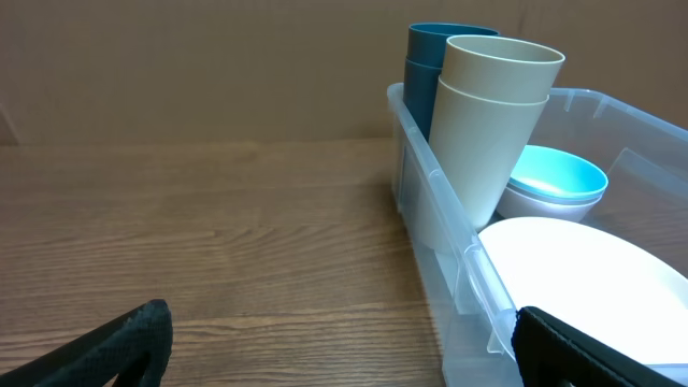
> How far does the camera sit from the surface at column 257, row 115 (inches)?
approx. 23 inches
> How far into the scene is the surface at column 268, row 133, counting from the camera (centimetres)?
approx. 61 centimetres
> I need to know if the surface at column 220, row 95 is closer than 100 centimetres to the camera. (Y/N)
Y
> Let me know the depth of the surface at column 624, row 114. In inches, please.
approx. 16 inches
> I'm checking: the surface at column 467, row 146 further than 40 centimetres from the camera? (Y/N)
N
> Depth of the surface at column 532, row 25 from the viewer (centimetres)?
approx. 56 centimetres
